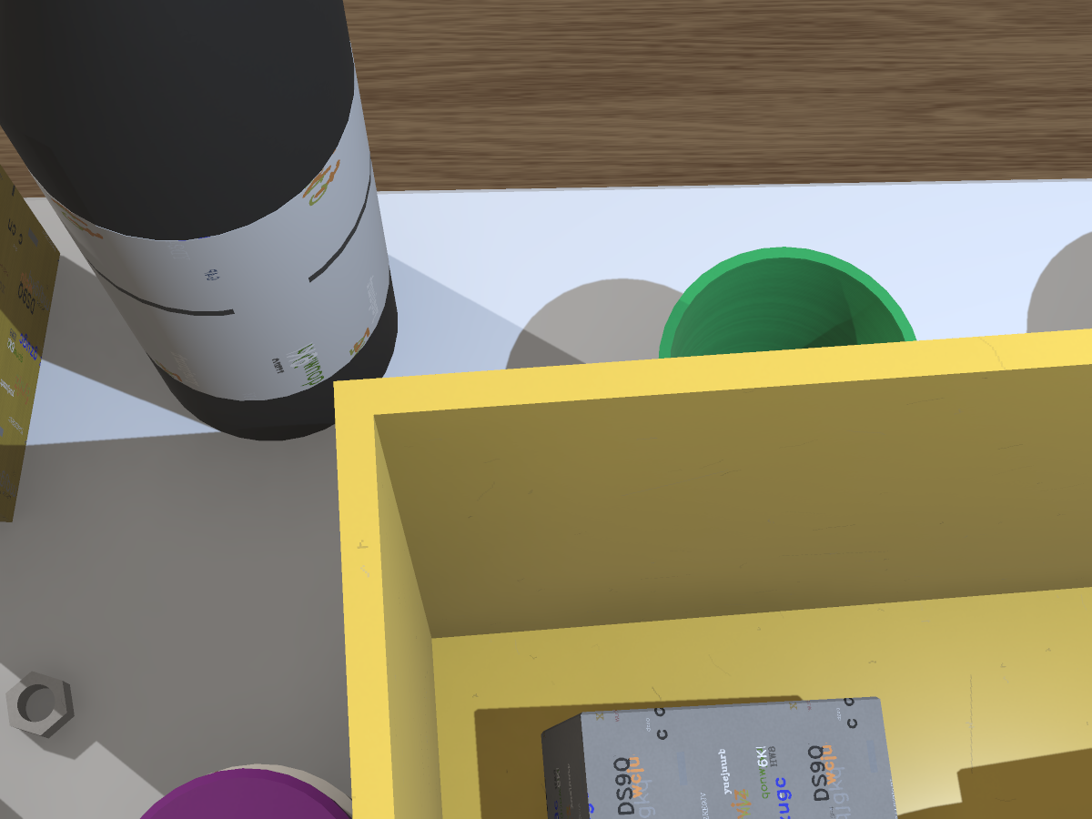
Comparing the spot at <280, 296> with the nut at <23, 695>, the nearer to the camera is the spot at <280, 296>.
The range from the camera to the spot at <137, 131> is 292 millimetres.
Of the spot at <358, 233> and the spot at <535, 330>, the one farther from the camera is the spot at <535, 330>.
